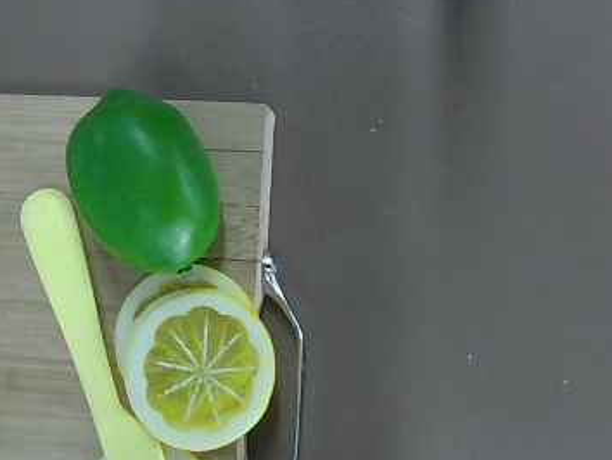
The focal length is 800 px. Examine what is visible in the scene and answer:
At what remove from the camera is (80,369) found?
32.0 cm

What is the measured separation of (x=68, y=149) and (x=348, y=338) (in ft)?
0.44

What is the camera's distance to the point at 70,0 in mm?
354

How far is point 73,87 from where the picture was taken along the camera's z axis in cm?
35.1

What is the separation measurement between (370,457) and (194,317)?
0.09 metres

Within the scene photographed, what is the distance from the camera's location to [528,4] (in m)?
0.33

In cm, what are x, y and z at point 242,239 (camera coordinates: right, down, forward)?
(-2.5, 0.4, 32.3)

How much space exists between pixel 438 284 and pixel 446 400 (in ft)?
0.15

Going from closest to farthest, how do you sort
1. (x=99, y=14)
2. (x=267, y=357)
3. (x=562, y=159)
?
1. (x=267, y=357)
2. (x=562, y=159)
3. (x=99, y=14)

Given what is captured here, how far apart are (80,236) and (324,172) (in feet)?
0.34

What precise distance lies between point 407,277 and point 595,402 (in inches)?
3.52

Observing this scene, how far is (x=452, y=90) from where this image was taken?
1.092 feet

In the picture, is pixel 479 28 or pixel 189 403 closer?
pixel 189 403

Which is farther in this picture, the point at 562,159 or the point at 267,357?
the point at 562,159

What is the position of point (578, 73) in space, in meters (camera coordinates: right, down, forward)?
(0.113, -0.065, 0.327)

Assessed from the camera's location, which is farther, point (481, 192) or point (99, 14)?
point (99, 14)

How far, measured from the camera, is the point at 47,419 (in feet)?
1.08

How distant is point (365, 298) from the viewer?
1.088 feet

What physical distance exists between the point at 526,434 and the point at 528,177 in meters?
0.10

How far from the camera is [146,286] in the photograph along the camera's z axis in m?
0.32

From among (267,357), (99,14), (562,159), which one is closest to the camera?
(267,357)

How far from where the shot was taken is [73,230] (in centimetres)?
32.6

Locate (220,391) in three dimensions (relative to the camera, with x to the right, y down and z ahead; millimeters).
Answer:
(-32, 61, 304)
